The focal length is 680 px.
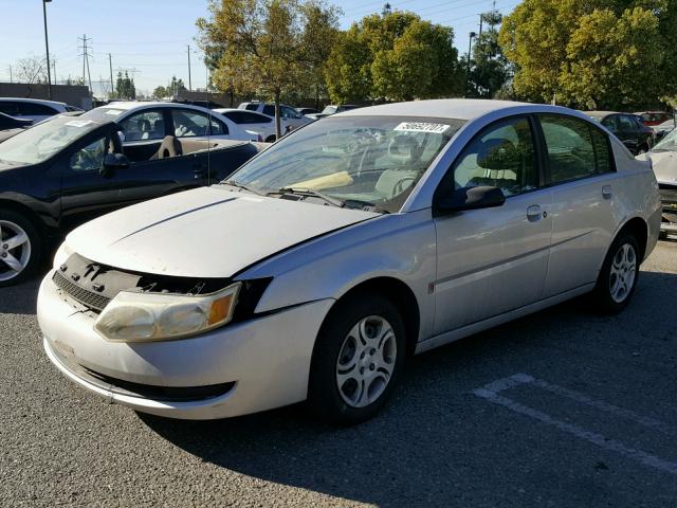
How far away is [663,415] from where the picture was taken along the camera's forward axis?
12.3ft

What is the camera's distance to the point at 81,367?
3328 millimetres

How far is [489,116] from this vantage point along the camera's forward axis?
14.1 feet

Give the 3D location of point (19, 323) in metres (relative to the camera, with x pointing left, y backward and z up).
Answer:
(2.42, -5.13, -0.53)

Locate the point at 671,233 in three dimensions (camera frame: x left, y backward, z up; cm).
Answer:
(-396, -806, 25)

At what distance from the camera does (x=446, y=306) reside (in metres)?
3.88

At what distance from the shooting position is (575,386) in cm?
409

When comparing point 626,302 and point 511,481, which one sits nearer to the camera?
point 511,481

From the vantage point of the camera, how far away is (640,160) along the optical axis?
5.73m

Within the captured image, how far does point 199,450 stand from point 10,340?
2230mm

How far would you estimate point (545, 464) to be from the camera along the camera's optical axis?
3199 millimetres

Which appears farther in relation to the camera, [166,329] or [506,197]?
[506,197]

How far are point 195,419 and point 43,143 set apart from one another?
4.81 metres

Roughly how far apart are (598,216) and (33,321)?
4.31 meters

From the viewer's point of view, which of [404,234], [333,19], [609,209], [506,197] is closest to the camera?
[404,234]

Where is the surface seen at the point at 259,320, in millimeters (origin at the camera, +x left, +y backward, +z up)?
(351, -3016, -294)

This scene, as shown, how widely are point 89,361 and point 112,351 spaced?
195 millimetres

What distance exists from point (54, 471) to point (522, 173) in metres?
3.25

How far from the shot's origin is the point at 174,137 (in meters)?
7.65

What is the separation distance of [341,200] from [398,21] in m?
46.5

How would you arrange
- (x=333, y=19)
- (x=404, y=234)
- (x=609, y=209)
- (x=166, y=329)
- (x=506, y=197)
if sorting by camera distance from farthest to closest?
(x=333, y=19)
(x=609, y=209)
(x=506, y=197)
(x=404, y=234)
(x=166, y=329)

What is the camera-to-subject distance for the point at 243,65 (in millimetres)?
23828

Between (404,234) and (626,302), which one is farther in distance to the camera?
(626,302)
